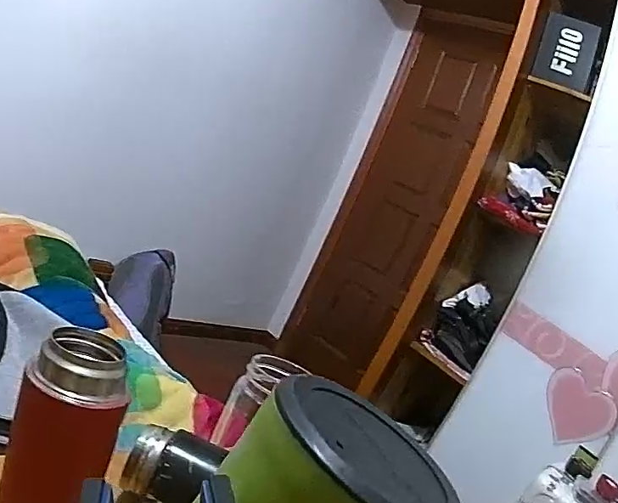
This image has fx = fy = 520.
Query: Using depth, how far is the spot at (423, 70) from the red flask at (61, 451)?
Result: ~2.70 meters
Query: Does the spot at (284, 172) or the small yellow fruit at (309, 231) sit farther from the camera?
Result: I can't find the small yellow fruit in this picture.
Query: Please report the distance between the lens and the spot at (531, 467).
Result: ~1.31 meters
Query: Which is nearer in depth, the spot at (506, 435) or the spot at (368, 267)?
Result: The spot at (506, 435)
